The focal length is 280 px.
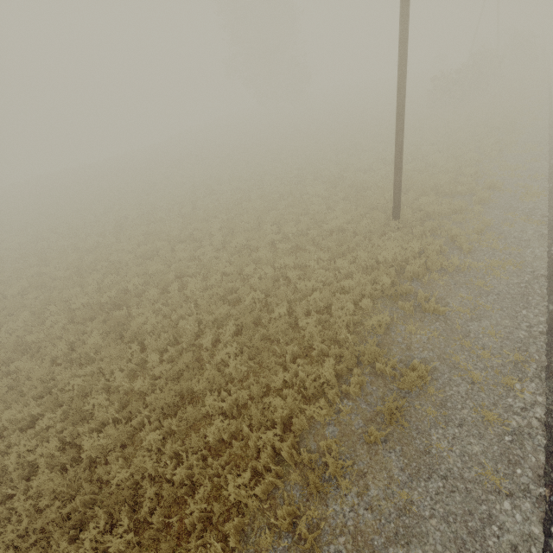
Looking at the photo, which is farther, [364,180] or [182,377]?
[364,180]

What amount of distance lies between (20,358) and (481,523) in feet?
42.0

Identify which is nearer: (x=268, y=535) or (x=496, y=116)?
(x=268, y=535)

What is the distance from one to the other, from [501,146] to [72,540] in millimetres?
21240

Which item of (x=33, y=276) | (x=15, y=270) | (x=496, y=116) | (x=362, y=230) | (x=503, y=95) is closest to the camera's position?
(x=362, y=230)

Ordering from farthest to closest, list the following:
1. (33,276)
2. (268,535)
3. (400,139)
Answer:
1. (33,276)
2. (400,139)
3. (268,535)

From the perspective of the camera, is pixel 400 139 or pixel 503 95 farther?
pixel 503 95

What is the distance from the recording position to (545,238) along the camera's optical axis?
28.1 feet

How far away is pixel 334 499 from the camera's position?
15.3ft

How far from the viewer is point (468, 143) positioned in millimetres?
16219

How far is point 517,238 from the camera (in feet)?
29.3

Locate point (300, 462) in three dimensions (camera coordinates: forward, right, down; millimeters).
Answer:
(5250, 451, 3536)

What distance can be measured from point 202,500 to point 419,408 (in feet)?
14.7

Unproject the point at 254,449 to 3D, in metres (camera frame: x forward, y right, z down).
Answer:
(5.59, -0.45, 3.50)

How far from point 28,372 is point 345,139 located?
24.0m

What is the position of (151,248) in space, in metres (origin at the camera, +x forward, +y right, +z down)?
(13.48, -6.09, -1.37)

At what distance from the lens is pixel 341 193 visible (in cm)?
1379

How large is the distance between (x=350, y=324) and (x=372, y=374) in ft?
5.31

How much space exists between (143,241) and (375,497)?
14.2m

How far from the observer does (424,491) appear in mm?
4508

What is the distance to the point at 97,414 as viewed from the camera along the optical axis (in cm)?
675

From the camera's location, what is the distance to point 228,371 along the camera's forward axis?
6773mm
